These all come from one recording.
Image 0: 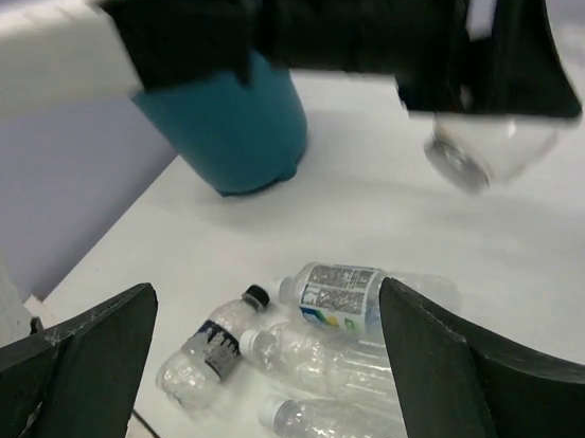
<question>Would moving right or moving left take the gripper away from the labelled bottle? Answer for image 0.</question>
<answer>Right</answer>
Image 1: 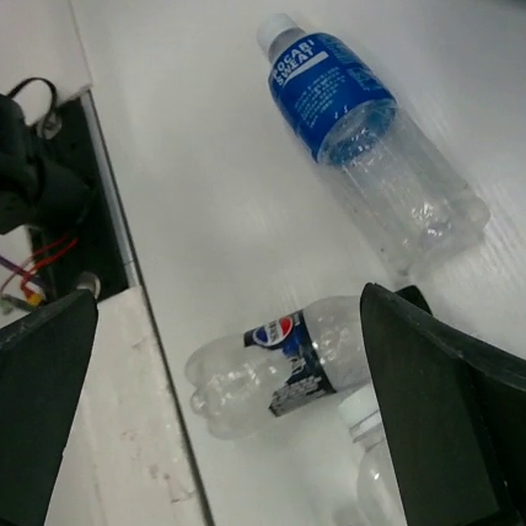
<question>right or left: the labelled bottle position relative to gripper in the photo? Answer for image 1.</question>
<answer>Right</answer>
